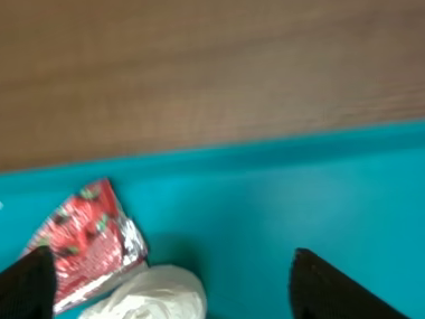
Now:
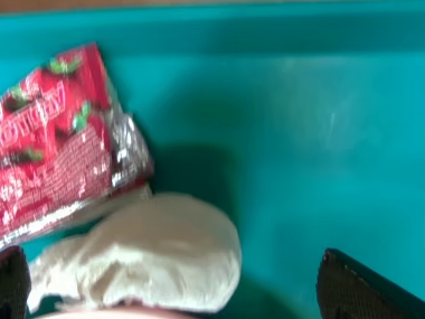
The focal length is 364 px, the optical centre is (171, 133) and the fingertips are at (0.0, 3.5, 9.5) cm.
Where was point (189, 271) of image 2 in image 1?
[171, 304]
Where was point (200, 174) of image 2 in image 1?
[178, 251]
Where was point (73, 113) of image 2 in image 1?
[97, 221]
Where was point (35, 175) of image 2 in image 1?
[74, 262]
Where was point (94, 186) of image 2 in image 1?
[112, 265]
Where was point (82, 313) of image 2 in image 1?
out of view
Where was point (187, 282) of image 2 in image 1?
[171, 312]
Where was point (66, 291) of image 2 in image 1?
out of view
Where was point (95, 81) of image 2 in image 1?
[109, 200]
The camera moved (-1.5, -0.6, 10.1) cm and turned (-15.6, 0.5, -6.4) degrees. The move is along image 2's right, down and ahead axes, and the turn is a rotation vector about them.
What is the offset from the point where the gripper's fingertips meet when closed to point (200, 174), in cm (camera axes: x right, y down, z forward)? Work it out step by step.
Same point in image 1: (178, 251)
Lens distortion: small
Without the rotation = (178, 251) rotated by (15.6, -0.5, 6.4) degrees = (167, 148)
Shift in x = 167 − 200 = -33 px
Pixels from centre = 167 − 171 = -4 px
Depth = (focal length × move right − pixels from centre × move ahead) ÷ shift = (364 × (-1.5) − (-4) × 10.1) ÷ (-33) = (-546 − (-40.4)) ÷ (-33) = -505.6 ÷ (-33) = 15.3 cm
Right of the camera = (x − centre x) × depth ÷ focal length = (200 − 171) × 15.3 ÷ 364 = 1.2 cm
Down from the camera = (y − centre y) × depth ÷ focal length = (174 − 133) × 15.3 ÷ 364 = 1.7 cm
From the fingertips = (right, down, depth) − fingertips = (1.2, 1.7, 15.3) − (0.0, 3.5, 9.5) = (1.2, -1.8, 5.8) cm
Would the fingertips close on that exact spot? no
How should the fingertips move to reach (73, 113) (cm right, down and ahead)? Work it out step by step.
Same point in image 1: (97, 221)
Lens distortion: small
Without the rotation = (97, 221) rotated by (15.6, -0.5, 6.4) degrees = (92, 112)
Shift in x = 92 − 73 = 19 px
Pixels from centre = 92 − 171 = -79 px
Depth = (focal length × move right − pixels from centre × move ahead) ÷ shift = (364 × (-1.5) − (-79) × 10.1) ÷ 19 = (-546 − (-797.9)) ÷ 19 = 251.9 ÷ 19 = 13.3 cm
Right of the camera = (x − centre x) × depth ÷ focal length = (73 − 171) × 13.3 ÷ 364 = -3.6 cm
Down from the camera = (y − centre y) × depth ÷ focal length = (113 − 133) × 13.3 ÷ 364 = -0.7 cm
From the fingertips = (right, down, depth) − fingertips = (-3.6, -0.7, 13.3) − (0.0, 3.5, 9.5) = (-3.6, -4.2, 3.8) cm
Would the fingertips close on that exact spot? no
